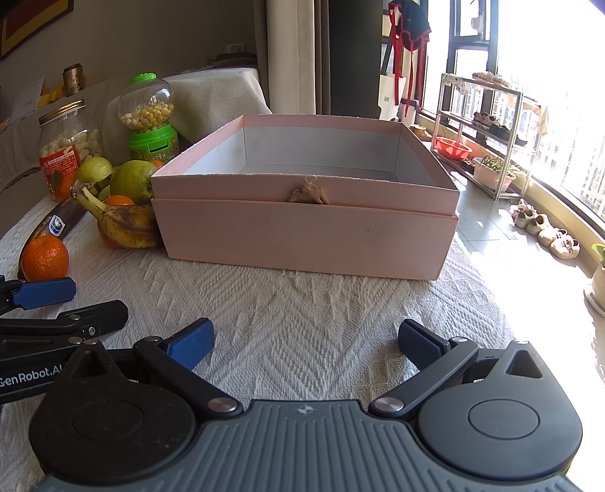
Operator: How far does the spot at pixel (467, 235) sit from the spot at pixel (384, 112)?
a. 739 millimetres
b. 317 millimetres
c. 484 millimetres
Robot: a
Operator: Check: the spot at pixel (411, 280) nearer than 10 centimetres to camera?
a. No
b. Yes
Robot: a
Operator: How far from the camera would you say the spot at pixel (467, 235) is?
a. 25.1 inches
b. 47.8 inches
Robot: b
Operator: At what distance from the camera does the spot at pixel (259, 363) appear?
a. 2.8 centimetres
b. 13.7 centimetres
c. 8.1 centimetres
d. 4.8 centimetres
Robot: b
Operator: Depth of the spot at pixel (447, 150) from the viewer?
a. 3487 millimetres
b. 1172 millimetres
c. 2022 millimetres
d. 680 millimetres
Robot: c
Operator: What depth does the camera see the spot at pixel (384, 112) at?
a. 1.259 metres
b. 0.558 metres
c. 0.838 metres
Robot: a
